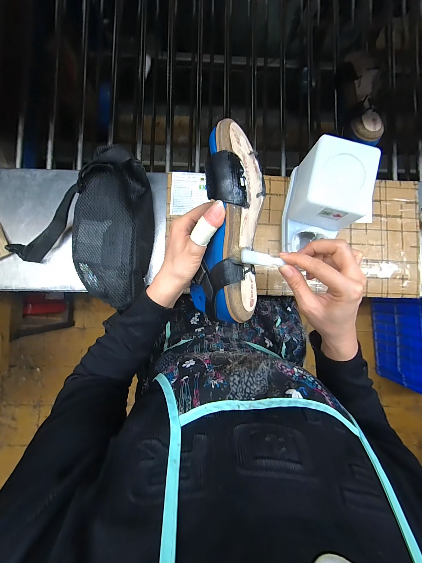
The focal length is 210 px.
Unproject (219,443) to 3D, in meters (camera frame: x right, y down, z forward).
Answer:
(0.007, 0.125, 0.165)

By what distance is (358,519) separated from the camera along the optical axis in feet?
0.446

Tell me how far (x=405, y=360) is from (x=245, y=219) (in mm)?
1313

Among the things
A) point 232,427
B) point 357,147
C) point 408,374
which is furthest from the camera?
point 408,374

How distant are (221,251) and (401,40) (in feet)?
2.427

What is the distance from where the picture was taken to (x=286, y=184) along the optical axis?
1.387 ft

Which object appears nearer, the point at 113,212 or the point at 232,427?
the point at 232,427

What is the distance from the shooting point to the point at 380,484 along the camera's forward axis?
16.3 cm

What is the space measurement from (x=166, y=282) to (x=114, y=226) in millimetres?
156

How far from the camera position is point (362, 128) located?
43.1 cm

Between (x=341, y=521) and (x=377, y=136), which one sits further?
(x=377, y=136)

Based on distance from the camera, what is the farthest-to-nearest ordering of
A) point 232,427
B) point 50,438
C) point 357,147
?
point 357,147
point 50,438
point 232,427

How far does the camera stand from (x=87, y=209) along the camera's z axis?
0.348m

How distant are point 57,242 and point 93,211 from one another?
0.121 metres

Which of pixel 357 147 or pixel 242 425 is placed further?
pixel 357 147

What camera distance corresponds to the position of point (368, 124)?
1.414 feet

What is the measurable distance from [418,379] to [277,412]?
4.179ft

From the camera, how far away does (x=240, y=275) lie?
230mm

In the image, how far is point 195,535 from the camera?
121 millimetres

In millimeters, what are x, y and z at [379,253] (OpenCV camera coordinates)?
(332, -54, 419)

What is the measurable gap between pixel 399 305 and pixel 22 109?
154.7 cm

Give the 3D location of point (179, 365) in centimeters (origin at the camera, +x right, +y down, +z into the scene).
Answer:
(-3.7, 9.9, 25.3)

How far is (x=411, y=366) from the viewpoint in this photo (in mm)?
1023
